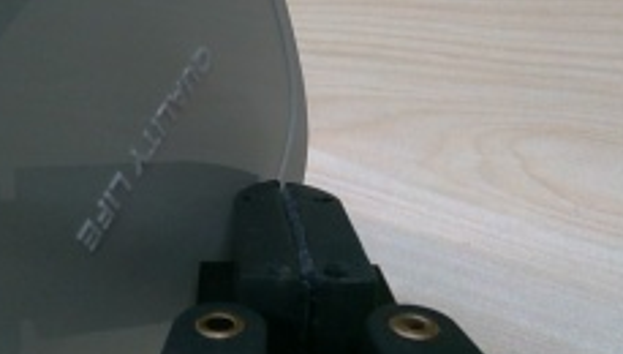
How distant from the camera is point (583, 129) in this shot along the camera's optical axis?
0.23 meters

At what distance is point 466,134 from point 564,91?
0.04m

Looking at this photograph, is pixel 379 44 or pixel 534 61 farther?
pixel 379 44

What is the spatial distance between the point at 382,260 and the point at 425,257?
0.60 inches

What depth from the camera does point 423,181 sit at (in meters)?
0.23

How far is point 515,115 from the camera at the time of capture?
24.2 centimetres

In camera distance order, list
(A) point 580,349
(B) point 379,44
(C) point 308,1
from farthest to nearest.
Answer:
1. (C) point 308,1
2. (B) point 379,44
3. (A) point 580,349

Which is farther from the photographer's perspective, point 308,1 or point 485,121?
point 308,1

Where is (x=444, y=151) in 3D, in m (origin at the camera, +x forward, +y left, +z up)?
(0.241, -0.051, 0.010)

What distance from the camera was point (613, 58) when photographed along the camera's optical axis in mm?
247

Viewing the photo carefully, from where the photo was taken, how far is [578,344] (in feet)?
0.61

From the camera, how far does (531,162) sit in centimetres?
22.8

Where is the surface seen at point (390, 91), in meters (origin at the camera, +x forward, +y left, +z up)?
(0.268, -0.033, 0.038)

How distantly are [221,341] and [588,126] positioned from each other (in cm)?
20.1

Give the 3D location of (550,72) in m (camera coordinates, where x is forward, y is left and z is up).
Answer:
(0.251, -0.094, 0.042)

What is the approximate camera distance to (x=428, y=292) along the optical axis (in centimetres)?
20.7

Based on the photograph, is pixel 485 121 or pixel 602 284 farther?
pixel 485 121

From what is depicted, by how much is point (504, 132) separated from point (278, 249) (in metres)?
0.17

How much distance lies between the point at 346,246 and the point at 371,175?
0.512ft

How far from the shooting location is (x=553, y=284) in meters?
0.20

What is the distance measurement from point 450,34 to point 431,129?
0.06m

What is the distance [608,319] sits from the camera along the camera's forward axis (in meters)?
0.19

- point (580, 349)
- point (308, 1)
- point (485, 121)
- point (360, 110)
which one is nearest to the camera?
point (580, 349)
